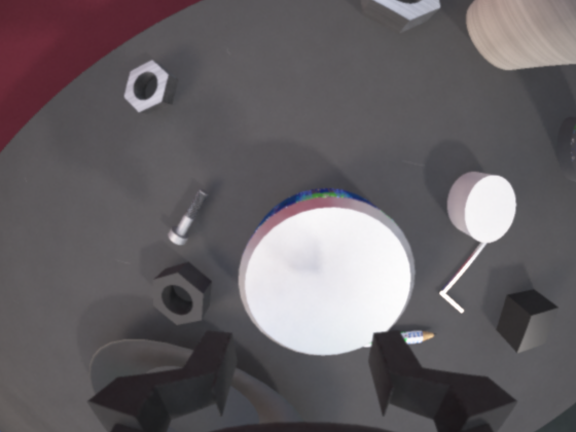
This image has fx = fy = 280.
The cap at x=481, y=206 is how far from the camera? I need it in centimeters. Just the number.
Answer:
12.4
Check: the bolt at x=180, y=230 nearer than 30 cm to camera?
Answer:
yes
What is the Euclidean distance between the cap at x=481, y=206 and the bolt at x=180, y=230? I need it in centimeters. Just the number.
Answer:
16.4
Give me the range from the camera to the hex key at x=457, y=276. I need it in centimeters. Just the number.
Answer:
15.3
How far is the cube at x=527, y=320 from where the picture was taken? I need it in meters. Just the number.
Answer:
0.130
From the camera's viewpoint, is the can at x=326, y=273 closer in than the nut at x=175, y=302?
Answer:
yes
